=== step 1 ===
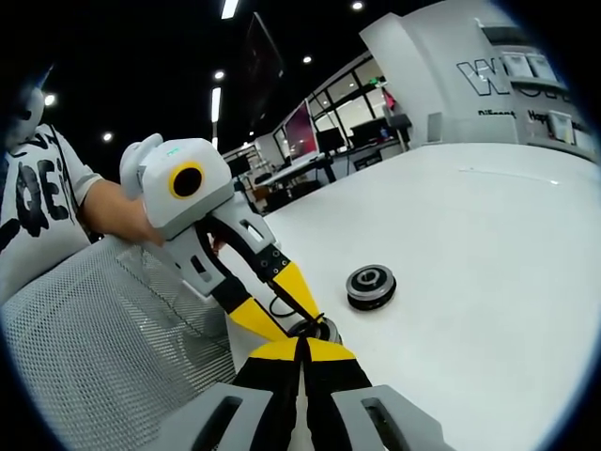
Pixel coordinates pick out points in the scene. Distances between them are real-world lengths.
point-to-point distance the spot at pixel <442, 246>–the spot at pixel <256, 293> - 22.8 cm
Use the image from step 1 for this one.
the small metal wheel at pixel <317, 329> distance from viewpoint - 13.2 cm
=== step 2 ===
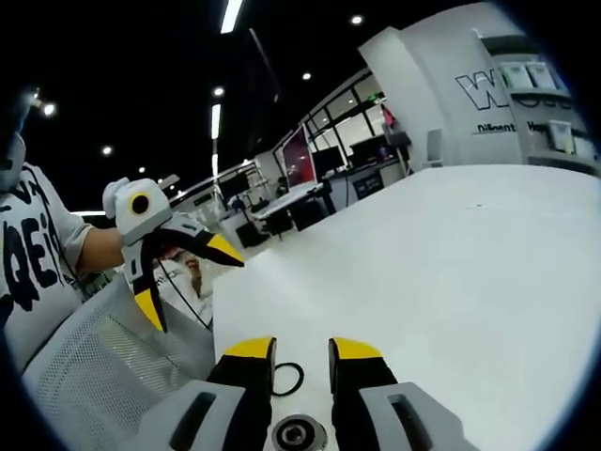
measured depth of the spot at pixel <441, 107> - 137.4 cm
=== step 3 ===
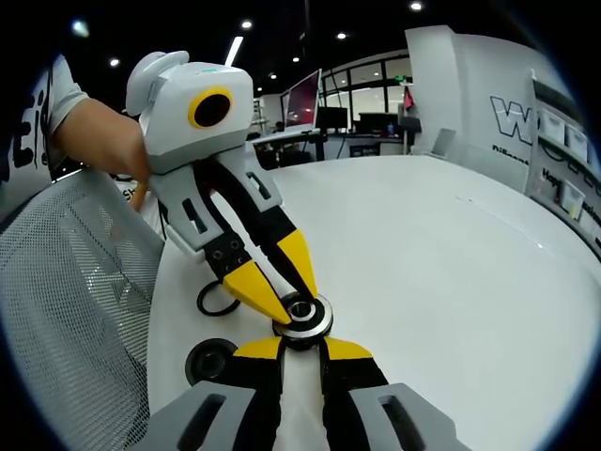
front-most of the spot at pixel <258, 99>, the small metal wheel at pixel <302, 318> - The small metal wheel at pixel <302, 318>
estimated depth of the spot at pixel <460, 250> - 19.6 cm
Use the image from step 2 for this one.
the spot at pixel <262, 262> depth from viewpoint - 54.1 cm
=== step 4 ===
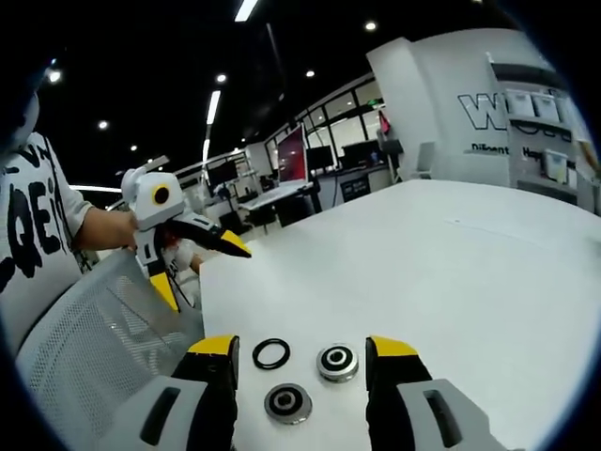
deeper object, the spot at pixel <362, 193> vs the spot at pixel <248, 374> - The spot at pixel <362, 193>
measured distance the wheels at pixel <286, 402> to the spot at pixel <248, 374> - 7.5 cm
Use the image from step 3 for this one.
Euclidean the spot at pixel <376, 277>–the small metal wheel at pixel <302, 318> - 8.9 cm
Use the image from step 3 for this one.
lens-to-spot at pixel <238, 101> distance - 8.4 cm
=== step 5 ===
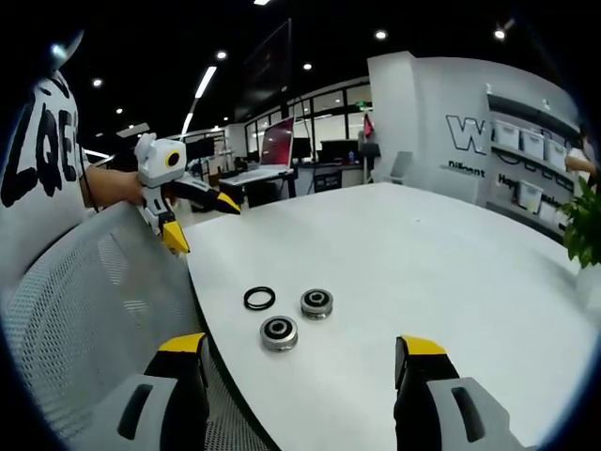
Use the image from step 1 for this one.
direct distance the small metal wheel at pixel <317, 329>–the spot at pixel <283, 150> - 525.7 cm
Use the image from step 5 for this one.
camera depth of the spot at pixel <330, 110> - 333.8 cm
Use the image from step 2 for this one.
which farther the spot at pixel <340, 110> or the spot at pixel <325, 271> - The spot at pixel <340, 110>
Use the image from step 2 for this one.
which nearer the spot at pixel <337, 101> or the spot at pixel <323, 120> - The spot at pixel <337, 101>
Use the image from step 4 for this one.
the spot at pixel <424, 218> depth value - 46.9 cm
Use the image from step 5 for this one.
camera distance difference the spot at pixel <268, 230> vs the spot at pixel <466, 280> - 24.7 cm
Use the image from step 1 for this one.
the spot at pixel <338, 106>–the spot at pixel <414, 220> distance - 417.6 cm
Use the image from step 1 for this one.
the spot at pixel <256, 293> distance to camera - 24.2 cm
